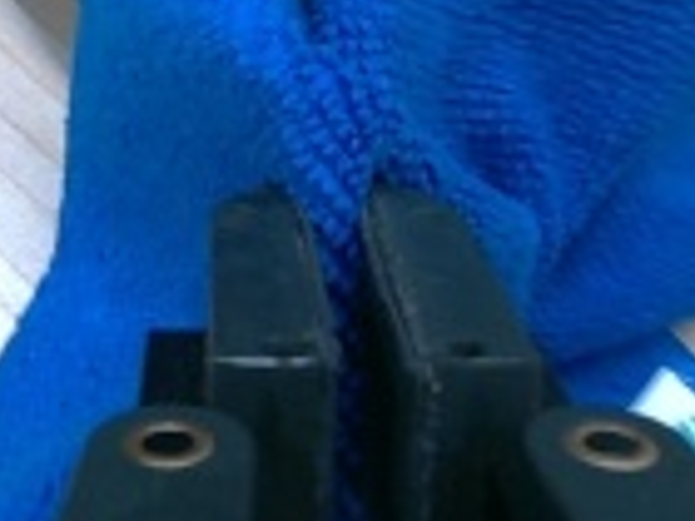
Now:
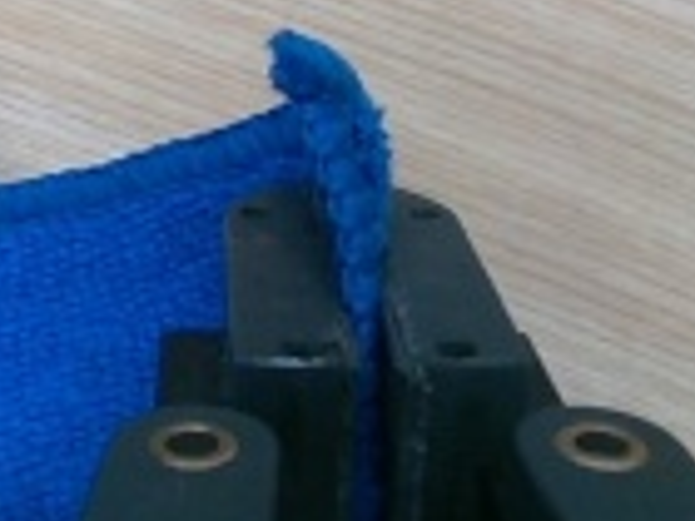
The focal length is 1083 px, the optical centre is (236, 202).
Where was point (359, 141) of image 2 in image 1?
moved
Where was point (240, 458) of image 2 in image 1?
on the gripper
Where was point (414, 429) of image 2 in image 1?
on the gripper
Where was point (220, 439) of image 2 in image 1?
on the gripper
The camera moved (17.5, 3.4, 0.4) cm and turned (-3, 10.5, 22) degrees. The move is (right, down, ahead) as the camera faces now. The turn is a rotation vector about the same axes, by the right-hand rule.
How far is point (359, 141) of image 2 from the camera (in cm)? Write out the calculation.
Match in image 1: it moved, so can't triangulate
Depth ≈ 9.7 cm
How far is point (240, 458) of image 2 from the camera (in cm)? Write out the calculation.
Match in image 1: it moves with the camera, so can't triangulate
Depth ≈ 6.8 cm
